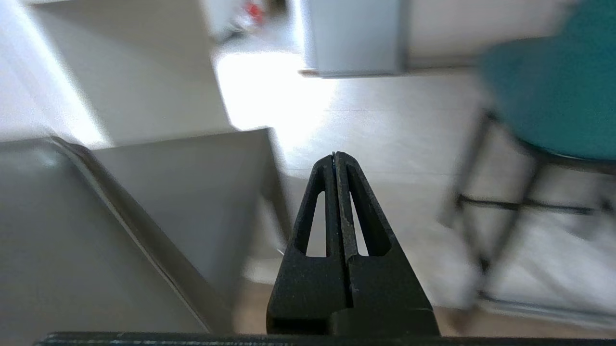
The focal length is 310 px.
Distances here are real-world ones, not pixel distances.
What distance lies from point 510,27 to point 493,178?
1327mm

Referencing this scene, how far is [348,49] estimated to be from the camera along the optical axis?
7.192 ft

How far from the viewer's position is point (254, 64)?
2.779 metres

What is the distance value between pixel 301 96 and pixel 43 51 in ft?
5.195

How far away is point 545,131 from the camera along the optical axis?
44.8 cm

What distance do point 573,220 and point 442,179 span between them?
0.454 meters

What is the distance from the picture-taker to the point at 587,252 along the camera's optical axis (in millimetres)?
966

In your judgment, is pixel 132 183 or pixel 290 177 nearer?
pixel 132 183

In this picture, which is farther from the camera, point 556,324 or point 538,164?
point 556,324

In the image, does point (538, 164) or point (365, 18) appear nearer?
point (538, 164)

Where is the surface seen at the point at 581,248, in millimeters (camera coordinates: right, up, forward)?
(871, -236, 981)

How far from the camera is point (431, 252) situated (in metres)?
1.027

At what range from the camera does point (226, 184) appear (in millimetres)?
466

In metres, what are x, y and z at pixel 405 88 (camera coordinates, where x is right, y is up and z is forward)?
(0.648, 0.575, 2.057)

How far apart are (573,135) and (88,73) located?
0.977m

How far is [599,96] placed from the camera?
38.6cm

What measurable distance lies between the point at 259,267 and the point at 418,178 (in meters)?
0.765

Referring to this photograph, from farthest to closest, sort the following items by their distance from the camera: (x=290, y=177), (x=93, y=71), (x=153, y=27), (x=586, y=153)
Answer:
(x=290, y=177) > (x=153, y=27) > (x=93, y=71) > (x=586, y=153)

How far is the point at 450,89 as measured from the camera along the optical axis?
1975 mm

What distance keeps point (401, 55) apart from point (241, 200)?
7.092 feet

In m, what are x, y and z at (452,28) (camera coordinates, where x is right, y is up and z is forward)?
(0.967, 0.983, 2.070)

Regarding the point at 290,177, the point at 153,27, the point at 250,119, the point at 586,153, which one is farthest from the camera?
the point at 250,119

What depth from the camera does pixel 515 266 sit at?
952 millimetres
